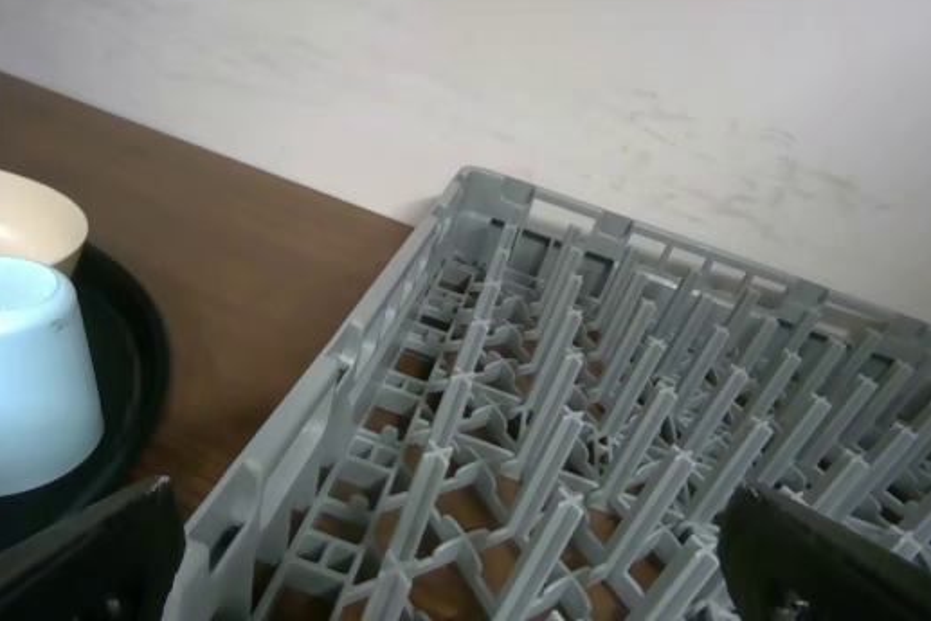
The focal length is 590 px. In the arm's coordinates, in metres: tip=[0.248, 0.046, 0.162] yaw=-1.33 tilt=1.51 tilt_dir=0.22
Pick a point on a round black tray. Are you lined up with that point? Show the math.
Round black tray: pixel (134, 360)
Where the gripper would land if lowered straight down: below the picture
Error right in the picture ≈ -0.149 m
Error up in the picture ≈ 0.217 m
Picture right, in the arm's axes = (cos(yaw), sin(yaw)) = (cos(-1.33), sin(-1.33)) = (0.238, -0.971)
Picture up, in the arm's axes = (-sin(yaw), cos(yaw)) = (0.971, 0.238)
Move = error right × picture right + error up × picture up = -0.149 × (0.238, -0.971) + 0.217 × (0.971, 0.238) = (0.175, 0.196) m
Target = tip + move = (0.248, 0.046) + (0.175, 0.196) = (0.423, 0.242) m
Distance to move = √(0.175² + 0.196²) = 0.263 m
Lined up (within 0.02 m)? 0.263 ≥ 0.02, so no
